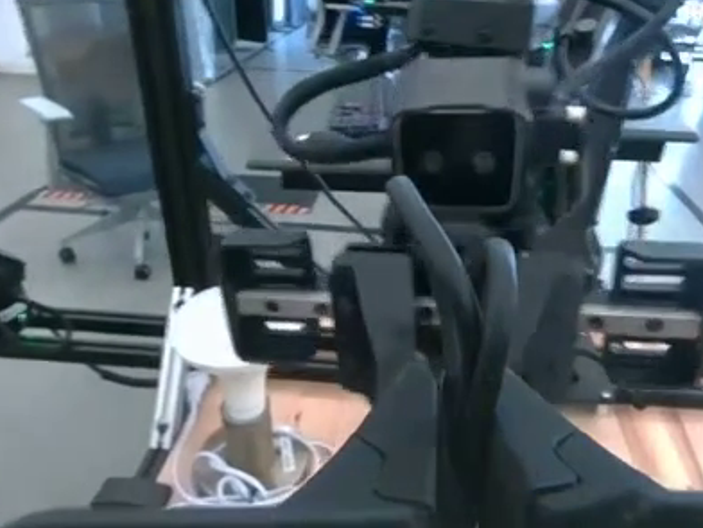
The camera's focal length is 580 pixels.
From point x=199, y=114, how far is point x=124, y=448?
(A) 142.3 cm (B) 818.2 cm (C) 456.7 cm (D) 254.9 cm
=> A
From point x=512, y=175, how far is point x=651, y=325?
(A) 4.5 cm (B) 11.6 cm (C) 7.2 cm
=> C
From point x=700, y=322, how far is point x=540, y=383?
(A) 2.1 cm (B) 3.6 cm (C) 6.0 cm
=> C
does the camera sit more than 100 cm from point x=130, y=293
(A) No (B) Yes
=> B
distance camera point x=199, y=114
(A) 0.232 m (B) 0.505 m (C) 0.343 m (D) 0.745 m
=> B
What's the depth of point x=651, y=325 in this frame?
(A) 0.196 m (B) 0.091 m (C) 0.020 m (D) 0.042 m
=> A
